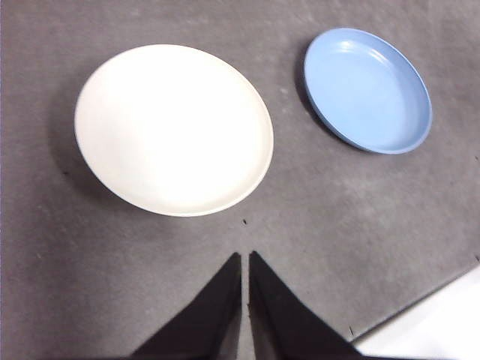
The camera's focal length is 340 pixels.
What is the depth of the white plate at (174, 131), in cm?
35.4
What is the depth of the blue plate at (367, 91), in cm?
46.4
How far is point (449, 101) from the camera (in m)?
0.55
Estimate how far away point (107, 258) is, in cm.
31.1
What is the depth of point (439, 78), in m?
0.57
